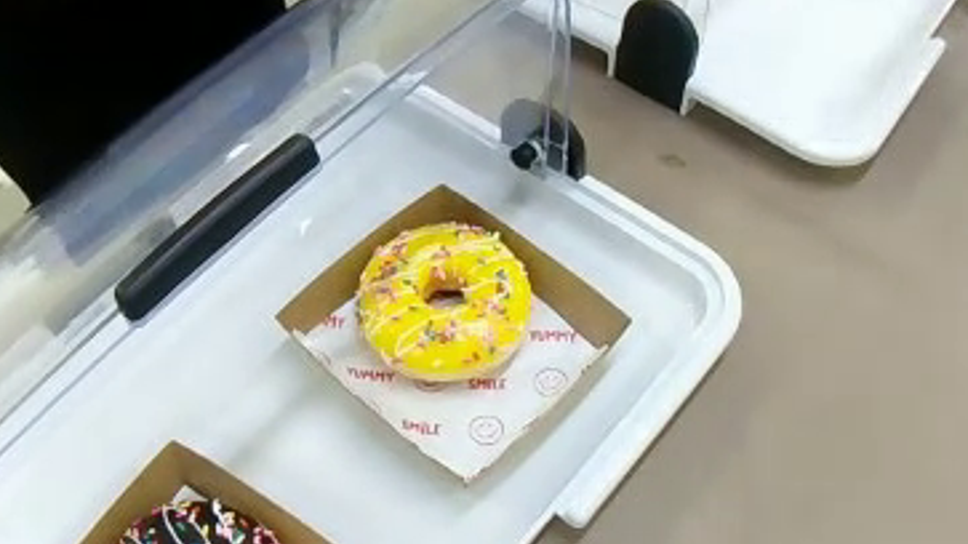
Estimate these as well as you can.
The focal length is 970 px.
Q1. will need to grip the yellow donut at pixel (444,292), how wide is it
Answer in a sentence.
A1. The breadth of the yellow donut at pixel (444,292) is about 90 millimeters.

